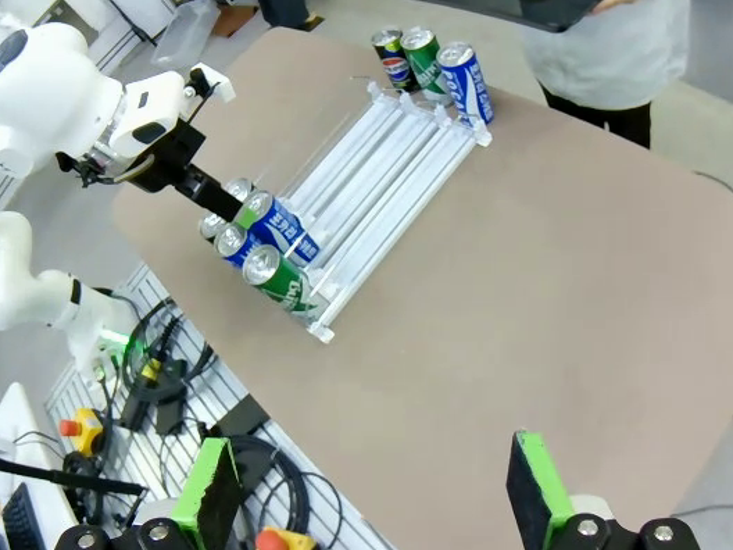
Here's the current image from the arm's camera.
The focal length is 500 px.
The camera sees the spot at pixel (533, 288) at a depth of 58.8 cm.
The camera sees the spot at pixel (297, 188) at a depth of 82.3 cm.
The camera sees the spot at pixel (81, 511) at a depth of 88.2 cm.
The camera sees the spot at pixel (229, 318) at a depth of 76.3 cm.
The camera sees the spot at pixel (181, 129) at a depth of 48.3 cm.
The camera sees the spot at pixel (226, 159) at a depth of 94.6 cm.
